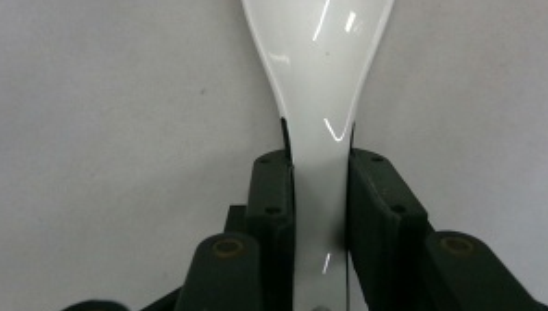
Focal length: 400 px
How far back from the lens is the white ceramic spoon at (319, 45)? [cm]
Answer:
Around 9 centimetres
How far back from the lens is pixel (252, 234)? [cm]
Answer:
Around 7 centimetres
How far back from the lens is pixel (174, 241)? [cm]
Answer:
Around 11 centimetres
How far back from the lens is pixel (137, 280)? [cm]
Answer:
Around 11 centimetres
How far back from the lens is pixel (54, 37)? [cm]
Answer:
Around 10 centimetres
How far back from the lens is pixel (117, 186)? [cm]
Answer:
Around 11 centimetres
